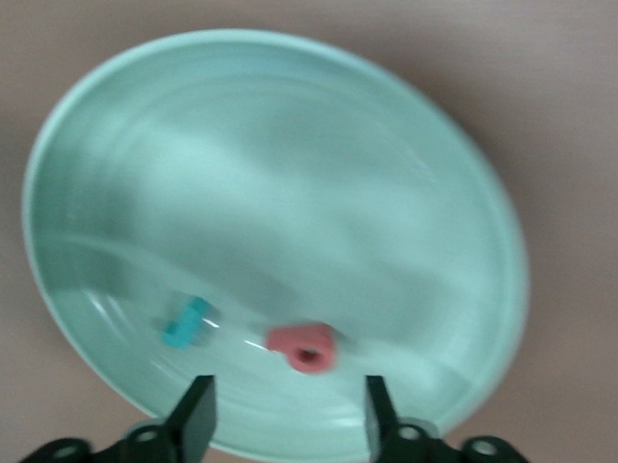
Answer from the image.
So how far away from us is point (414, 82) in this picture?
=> 13.9 cm
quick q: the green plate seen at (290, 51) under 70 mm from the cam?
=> no
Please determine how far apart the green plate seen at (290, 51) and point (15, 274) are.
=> 18.9 cm
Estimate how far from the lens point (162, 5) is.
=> 14.2 cm
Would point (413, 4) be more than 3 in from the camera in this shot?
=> yes
